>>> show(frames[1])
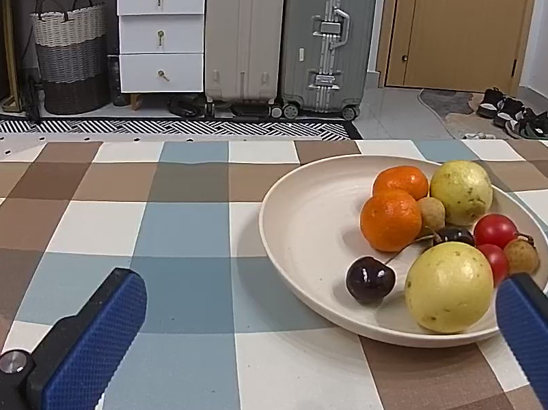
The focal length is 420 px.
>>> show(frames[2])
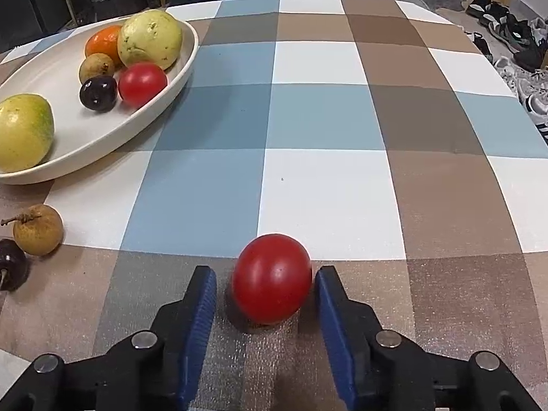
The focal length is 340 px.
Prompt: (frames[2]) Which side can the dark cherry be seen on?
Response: Left.

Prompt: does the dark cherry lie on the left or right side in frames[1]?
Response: Right.

